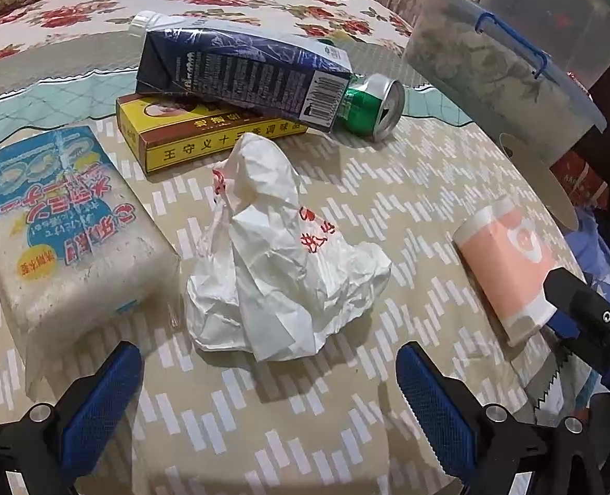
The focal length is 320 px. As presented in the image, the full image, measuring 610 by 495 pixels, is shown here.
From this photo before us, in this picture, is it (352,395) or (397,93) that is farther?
(397,93)

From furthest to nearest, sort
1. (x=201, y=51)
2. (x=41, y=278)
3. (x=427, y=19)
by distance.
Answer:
(x=427, y=19) > (x=201, y=51) > (x=41, y=278)

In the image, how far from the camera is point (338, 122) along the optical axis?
9.72 inches

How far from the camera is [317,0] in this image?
0.90m

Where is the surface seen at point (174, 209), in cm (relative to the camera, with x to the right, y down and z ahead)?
(-6.5, -2.0, 15.1)

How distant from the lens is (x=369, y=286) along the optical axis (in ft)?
0.38

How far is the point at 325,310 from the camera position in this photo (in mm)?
103

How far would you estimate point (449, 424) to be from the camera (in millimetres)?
72

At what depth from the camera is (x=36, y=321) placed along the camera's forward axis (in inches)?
2.59

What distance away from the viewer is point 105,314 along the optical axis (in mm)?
89

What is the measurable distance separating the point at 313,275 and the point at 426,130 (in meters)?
0.29

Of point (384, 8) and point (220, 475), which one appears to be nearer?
point (220, 475)

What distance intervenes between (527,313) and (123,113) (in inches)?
10.42

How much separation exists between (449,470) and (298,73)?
7.11 inches

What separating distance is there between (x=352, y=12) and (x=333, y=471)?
3.956ft

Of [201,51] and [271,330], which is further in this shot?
[201,51]

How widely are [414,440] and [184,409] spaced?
10.4 cm

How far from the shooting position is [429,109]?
1.206ft

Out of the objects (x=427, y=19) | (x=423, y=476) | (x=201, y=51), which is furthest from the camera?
(x=427, y=19)

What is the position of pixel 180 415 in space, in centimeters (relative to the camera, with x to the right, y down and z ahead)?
(-4.5, 6.3, 10.1)

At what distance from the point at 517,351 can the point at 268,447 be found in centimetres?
18.1

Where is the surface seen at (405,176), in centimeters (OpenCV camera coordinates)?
(7.9, -5.5, 23.6)

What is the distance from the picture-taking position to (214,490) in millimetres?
89
